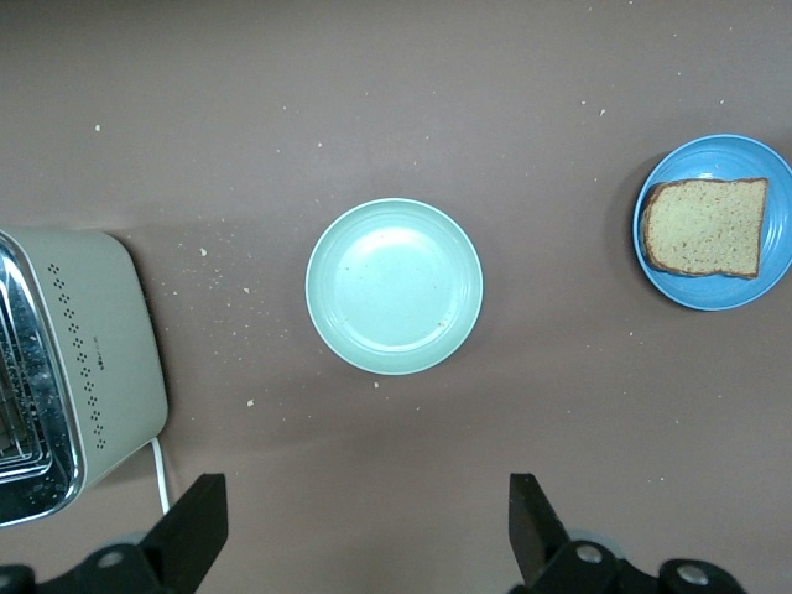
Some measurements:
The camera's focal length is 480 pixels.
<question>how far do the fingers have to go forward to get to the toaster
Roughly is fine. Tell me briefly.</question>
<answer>Roughly 24 cm.</answer>
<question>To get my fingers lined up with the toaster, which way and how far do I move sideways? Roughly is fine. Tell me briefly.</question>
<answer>Roughly 26 cm left for the toaster.</answer>
